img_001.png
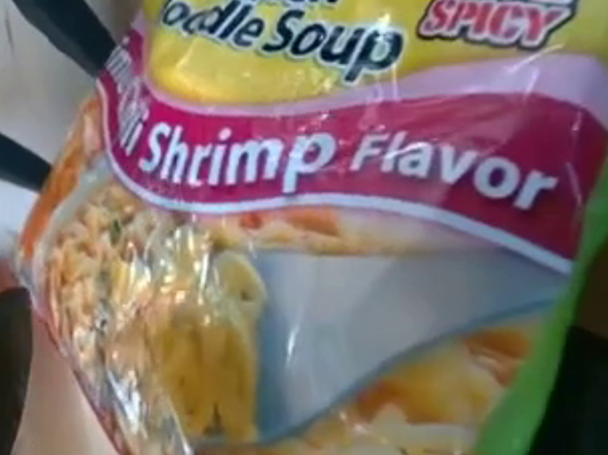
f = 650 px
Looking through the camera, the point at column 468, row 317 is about 0.08 meters away.
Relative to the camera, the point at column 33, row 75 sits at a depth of 0.23 meters.
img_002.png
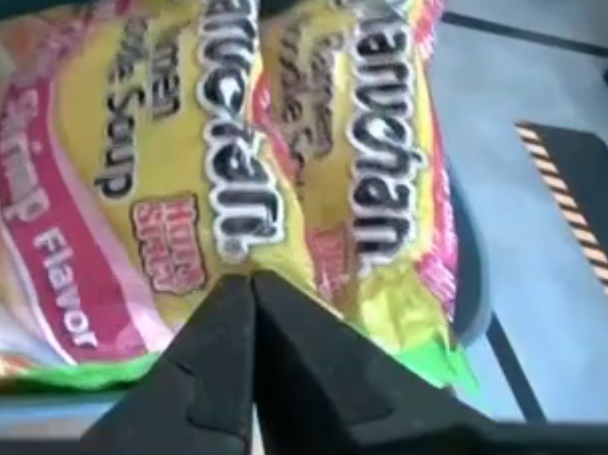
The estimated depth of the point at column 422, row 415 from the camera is 0.06 meters.
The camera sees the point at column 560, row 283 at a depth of 1.99 meters.
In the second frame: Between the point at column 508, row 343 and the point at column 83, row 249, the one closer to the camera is the point at column 83, row 249.
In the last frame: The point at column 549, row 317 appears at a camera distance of 1.87 meters.
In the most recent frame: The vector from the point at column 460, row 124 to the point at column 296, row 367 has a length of 2.13 meters.
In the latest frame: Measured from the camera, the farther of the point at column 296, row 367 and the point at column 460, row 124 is the point at column 460, row 124.
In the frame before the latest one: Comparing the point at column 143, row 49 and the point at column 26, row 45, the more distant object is the point at column 26, row 45.
